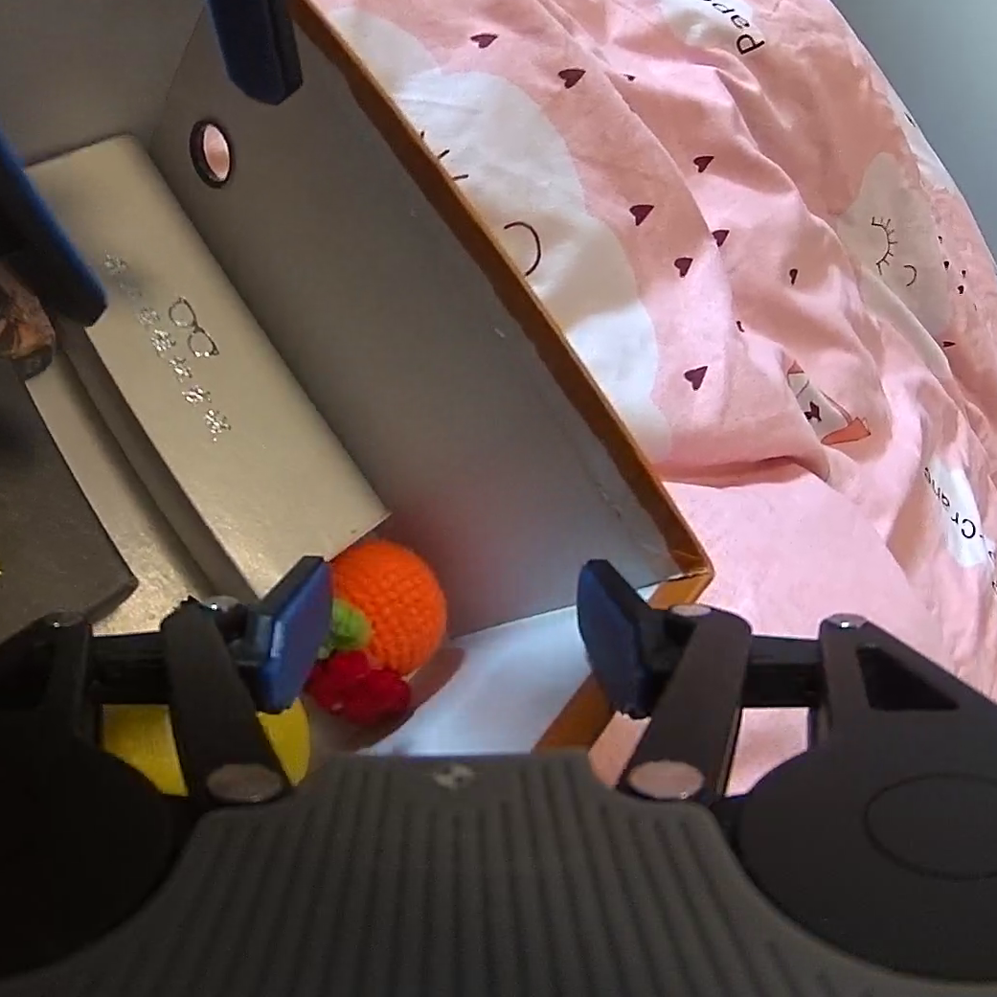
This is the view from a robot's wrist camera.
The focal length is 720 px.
| more distant of the crocheted orange toy located at [381, 578] / the wrinkled pink bed sheet located at [759, 315] | the wrinkled pink bed sheet |
| 3D distance between the crocheted orange toy located at [381, 578] and the wrinkled pink bed sheet located at [759, 315] | 11 inches |
